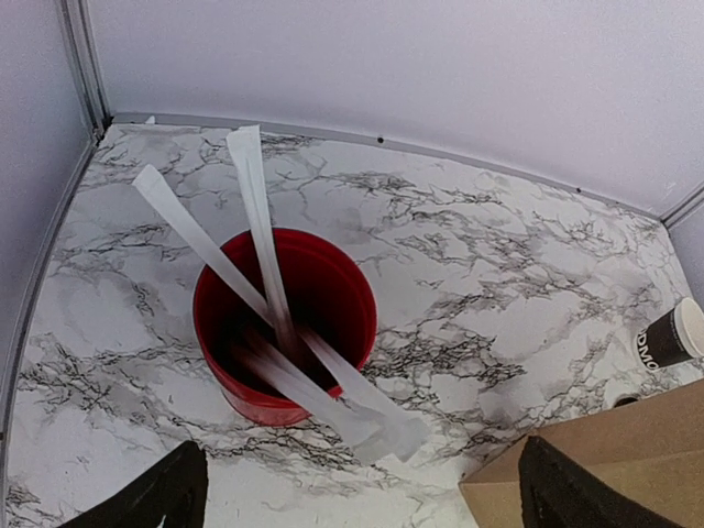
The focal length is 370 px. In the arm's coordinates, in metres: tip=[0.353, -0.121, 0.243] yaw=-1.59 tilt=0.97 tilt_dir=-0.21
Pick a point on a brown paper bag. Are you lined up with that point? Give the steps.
Brown paper bag: pixel (641, 446)
Spot straight below the gripper: (292, 460)
Offset right in the picture ≈ 0.200 m
Offset up in the picture ≈ -0.016 m (measured in the arm's xy plane; from this camera angle, the point appears above the landing spot)
Picture right, in the arm's axes = (cos(yaw), sin(yaw)) = (cos(-1.59), sin(-1.59)) = (-0.019, -1.000)
Picture up, in the arm's axes = (-sin(yaw), cos(yaw)) = (1.000, -0.019)
Move = offset right * picture right + offset up * picture up = 0.200 * (-0.019, -1.000) + (-0.016) * (1.000, -0.019) = (-0.020, -0.200) m
Goal = tip + move = (0.353, -0.121) + (-0.020, -0.200) = (0.333, -0.321) m
Distance to move = sqrt((-0.020)^2 + (-0.200)^2) = 0.201 m
Lined up (within 0.02 m)? 0.201 >= 0.02, so no
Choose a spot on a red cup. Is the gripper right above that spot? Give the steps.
Red cup: pixel (328, 292)
Spot straight below the gripper: (292, 460)
Offset right in the picture ≈ 0.012 m
Offset up in the picture ≈ 0.115 m
Picture right, in the arm's axes = (cos(yaw), sin(yaw)) = (cos(-1.59), sin(-1.59)) = (-0.019, -1.000)
Picture up, in the arm's axes = (-sin(yaw), cos(yaw)) = (1.000, -0.019)
Move = offset right * picture right + offset up * picture up = 0.012 * (-0.019, -1.000) + 0.115 * (1.000, -0.019) = (0.115, -0.014) m
Goal = tip + move = (0.353, -0.121) + (0.115, -0.014) = (0.468, -0.135) m
Distance to move = sqrt(0.115^2 + (-0.014)^2) = 0.116 m
Lined up (within 0.02 m)? 0.116 >= 0.02, so no
